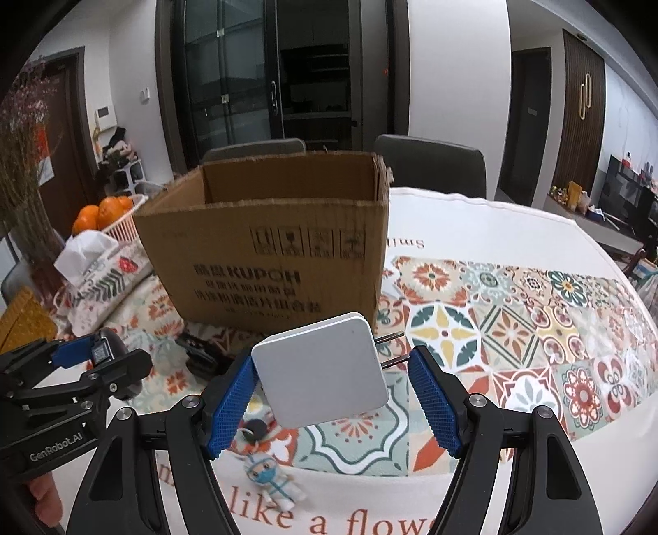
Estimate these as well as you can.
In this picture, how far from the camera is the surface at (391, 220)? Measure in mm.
about 447 mm
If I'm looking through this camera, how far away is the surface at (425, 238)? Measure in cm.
about 39.7 cm
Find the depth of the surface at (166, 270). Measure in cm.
about 21.6 cm
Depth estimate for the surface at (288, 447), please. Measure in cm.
about 17.2 cm
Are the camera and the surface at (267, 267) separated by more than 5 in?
yes
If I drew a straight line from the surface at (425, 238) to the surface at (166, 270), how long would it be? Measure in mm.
about 374 mm
